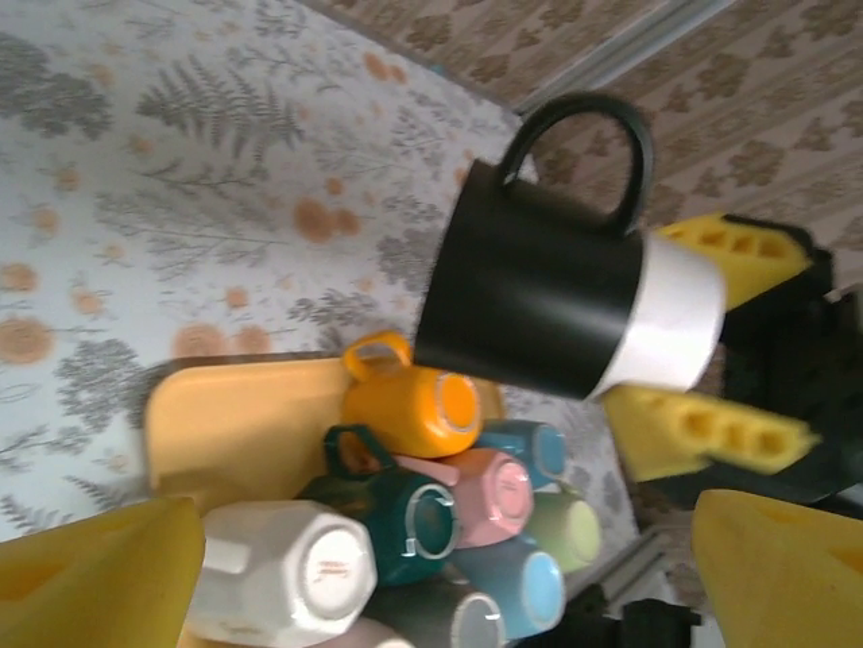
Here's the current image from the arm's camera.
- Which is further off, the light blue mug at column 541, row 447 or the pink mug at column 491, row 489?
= light blue mug
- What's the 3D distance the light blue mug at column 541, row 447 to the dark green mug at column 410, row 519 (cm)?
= 17.9
